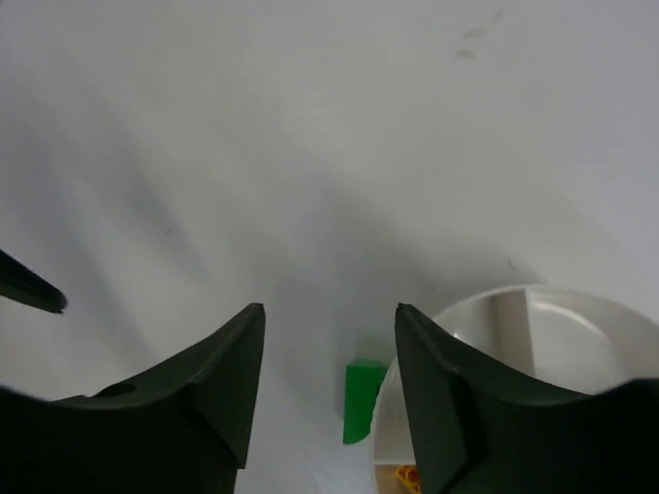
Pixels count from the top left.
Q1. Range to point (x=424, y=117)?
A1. 0.286m

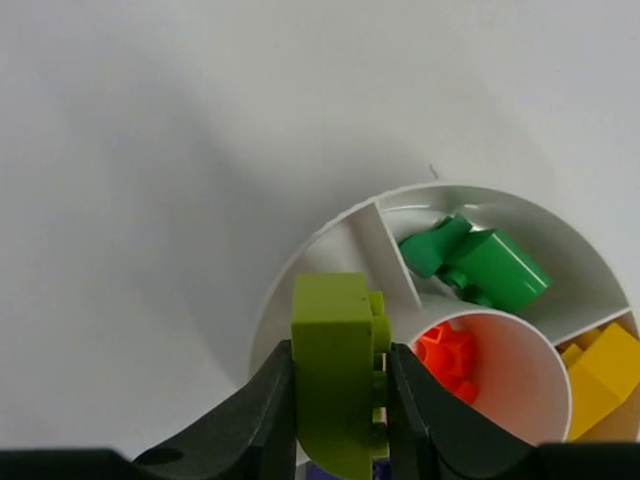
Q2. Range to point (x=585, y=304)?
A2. 0.196m

